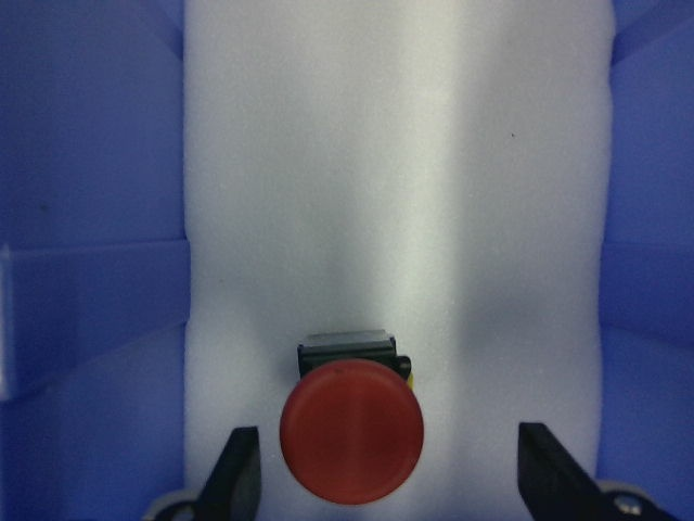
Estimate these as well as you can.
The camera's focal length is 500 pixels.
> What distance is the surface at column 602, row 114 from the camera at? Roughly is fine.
20 cm.
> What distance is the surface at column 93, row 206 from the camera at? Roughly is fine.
14 cm.
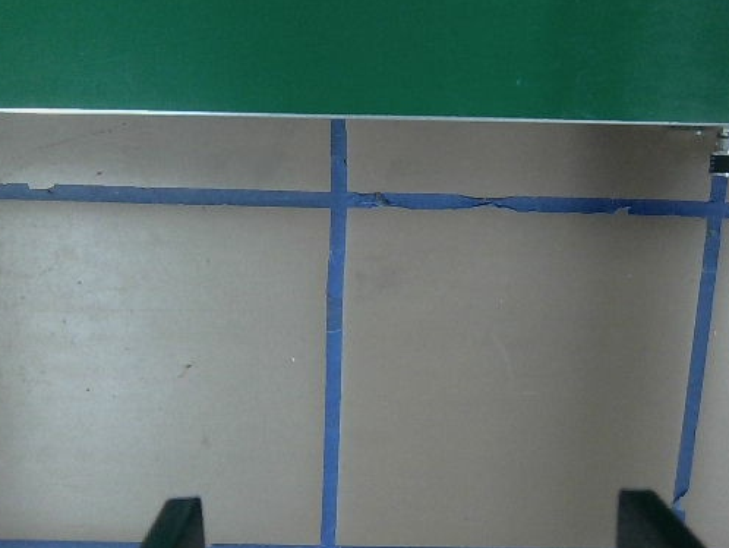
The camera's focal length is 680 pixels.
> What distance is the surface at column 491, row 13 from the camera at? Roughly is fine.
34 cm.
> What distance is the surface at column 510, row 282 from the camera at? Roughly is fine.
44 cm.
